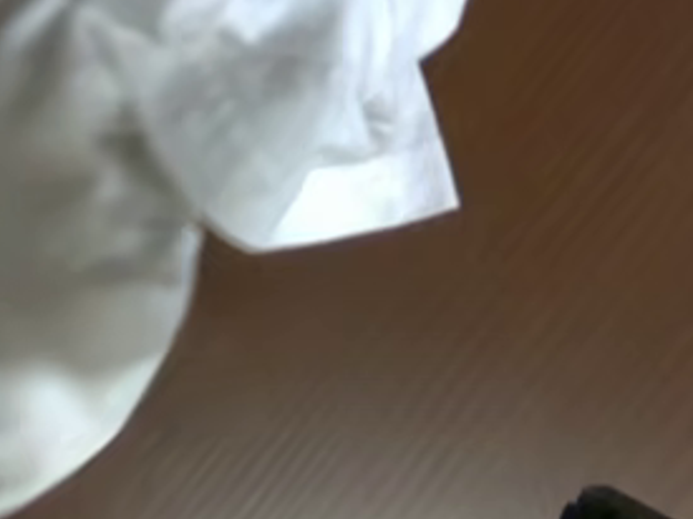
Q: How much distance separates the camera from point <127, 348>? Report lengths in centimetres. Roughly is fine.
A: 21 cm.
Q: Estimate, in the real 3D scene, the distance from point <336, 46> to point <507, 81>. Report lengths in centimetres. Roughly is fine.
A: 9 cm.
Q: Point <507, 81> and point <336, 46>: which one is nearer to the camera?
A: Point <336, 46>.
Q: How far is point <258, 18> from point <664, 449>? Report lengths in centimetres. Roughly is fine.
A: 17 cm.
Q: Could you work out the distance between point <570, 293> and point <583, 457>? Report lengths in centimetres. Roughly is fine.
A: 5 cm.
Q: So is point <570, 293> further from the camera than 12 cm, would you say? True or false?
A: True.
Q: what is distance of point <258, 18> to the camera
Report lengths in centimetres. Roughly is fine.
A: 17 cm.
